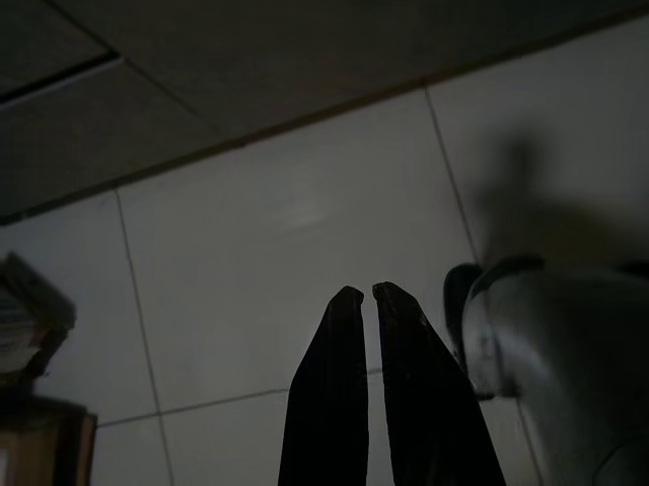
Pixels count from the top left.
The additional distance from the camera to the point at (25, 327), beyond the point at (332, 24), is 12 inches.
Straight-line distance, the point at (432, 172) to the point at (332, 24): 11 inches.
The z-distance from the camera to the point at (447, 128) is 24 inches.
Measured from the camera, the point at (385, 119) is 25 inches away.
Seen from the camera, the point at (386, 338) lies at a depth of 3 inches.
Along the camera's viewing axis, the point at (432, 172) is 24 inches out.
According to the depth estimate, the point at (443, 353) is 3 inches from the camera.
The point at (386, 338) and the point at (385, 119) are 23 inches apart.
